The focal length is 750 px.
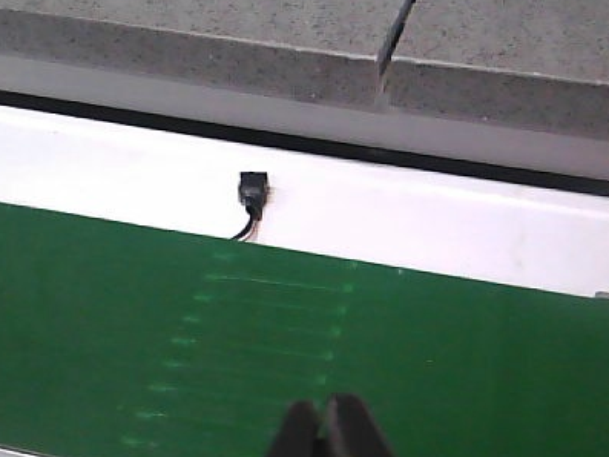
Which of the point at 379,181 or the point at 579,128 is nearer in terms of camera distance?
the point at 579,128

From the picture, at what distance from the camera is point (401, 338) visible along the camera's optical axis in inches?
14.47

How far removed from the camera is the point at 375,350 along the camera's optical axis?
1.191 feet

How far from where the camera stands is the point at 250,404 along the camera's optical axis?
0.344m

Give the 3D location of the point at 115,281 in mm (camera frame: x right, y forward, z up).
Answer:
(-100, 403, -28)

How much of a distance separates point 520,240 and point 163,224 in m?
0.249

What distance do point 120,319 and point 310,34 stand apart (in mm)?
259

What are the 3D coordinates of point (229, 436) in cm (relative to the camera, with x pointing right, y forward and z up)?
(-3.3, 33.2, -9.2)

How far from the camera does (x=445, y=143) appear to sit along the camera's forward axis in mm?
561

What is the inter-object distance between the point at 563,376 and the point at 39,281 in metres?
0.271

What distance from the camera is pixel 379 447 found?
96 mm

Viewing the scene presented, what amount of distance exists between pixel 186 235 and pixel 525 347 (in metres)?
0.192

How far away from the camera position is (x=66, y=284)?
1.320 ft

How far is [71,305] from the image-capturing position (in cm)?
39.1

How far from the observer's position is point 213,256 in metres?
0.413

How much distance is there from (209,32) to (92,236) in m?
0.191

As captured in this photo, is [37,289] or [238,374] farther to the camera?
[37,289]

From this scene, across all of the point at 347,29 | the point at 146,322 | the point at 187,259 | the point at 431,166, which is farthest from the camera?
the point at 431,166

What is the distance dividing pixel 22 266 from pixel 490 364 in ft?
0.826

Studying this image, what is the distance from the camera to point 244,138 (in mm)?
610

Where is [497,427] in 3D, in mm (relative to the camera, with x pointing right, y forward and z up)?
(85, 330, -88)

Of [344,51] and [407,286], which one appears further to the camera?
[344,51]

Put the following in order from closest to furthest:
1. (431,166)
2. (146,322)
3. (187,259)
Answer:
(146,322) < (187,259) < (431,166)
